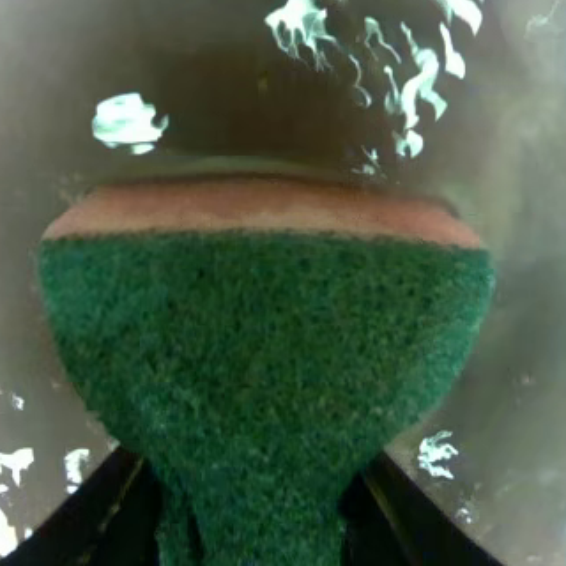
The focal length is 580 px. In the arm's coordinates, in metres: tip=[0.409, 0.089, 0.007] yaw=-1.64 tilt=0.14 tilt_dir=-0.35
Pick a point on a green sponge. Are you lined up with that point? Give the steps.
Green sponge: pixel (262, 336)
Where the gripper would land: (246, 456)
Error right in the picture ≈ 0.002 m
Error up in the picture ≈ 0.029 m
Picture right, in the arm's axes = (cos(yaw), sin(yaw)) = (cos(-1.64), sin(-1.64)) = (-0.069, -0.998)
Picture up, in the arm's axes = (-sin(yaw), cos(yaw)) = (0.998, -0.069)
Move = error right × picture right + error up × picture up = 0.002 × (-0.069, -0.998) + 0.029 × (0.998, -0.069) = (0.029, -0.004) m
Goal = tip + move = (0.409, 0.089) + (0.029, -0.004) = (0.438, 0.085) m
Distance to move = √(0.029² + (-0.004)²) = 0.029 m
Lined up (within 0.02 m)? 0.029 ≥ 0.02, so no
